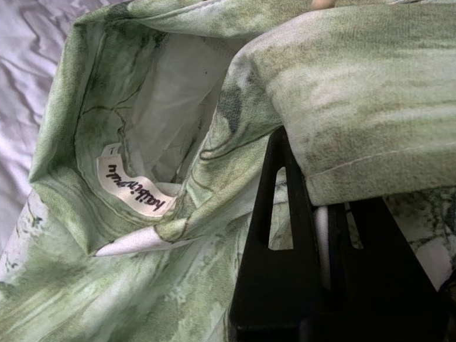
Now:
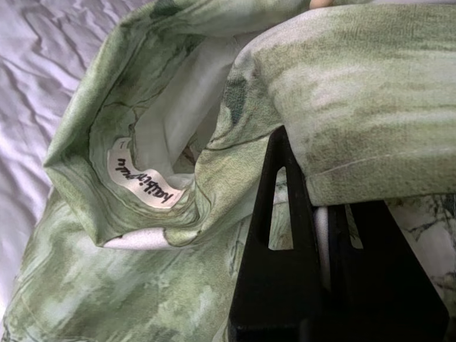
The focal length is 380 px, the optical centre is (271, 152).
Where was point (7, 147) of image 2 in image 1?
[5, 147]
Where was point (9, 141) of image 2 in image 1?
[8, 141]
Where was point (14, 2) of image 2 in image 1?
[12, 0]
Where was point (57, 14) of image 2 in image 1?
[55, 13]
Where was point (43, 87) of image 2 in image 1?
[41, 86]
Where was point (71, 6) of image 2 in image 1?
[69, 5]
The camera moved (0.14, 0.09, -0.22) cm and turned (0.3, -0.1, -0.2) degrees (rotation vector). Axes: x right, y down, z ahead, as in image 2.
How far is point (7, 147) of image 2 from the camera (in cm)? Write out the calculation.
In image 1: (5, 147)
Lens distortion: small
Without the rotation = (5, 147) rotated by (-0.3, 0.1, 0.2) degrees = (6, 148)
Shift in x = 6 - 7 = -1 px, too small to triangulate
Depth by eye: about 46.1 cm
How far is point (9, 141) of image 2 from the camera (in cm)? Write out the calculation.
In image 1: (8, 141)
Lens distortion: small
Without the rotation = (8, 141) rotated by (-0.3, 0.1, 0.2) degrees = (9, 142)
Shift in y = 142 - 141 = 1 px, too small to triangulate
Depth by eye: about 46.8 cm
